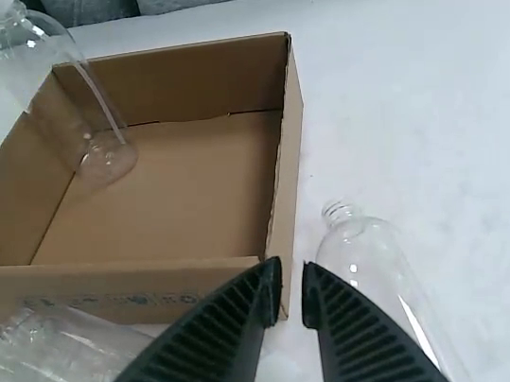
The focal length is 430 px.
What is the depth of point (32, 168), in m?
0.268
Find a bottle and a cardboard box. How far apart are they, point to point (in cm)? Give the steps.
Bottle: pixel (36, 43), depth ~ 22.2 cm
Cardboard box: pixel (129, 253), depth ~ 25.8 cm
Gap across the image ~ 11.7 cm
Depth gap = 25.8 - 22.2 = 3.6 cm
Total distance = sqrt(gap across the image**2 + depth gap**2) = sqrt(11.7**2 + 3.6**2) = 12.2 cm
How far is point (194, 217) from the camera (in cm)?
26.7
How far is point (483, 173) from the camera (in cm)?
27.1
